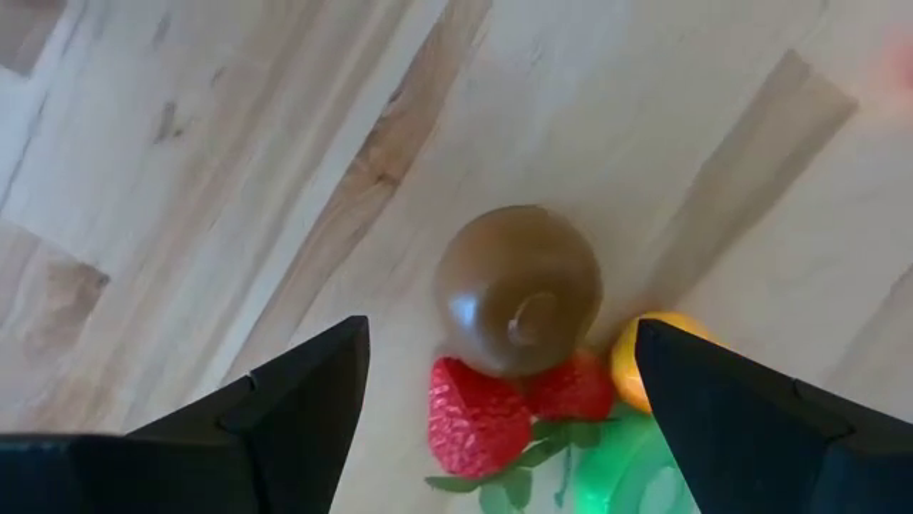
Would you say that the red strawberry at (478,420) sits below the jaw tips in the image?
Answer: yes
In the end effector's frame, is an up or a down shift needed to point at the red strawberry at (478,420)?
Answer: down
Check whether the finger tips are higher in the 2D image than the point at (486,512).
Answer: yes
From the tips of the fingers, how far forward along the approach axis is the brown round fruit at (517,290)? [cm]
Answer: 1.4 cm
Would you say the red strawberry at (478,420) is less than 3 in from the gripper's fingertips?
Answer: yes
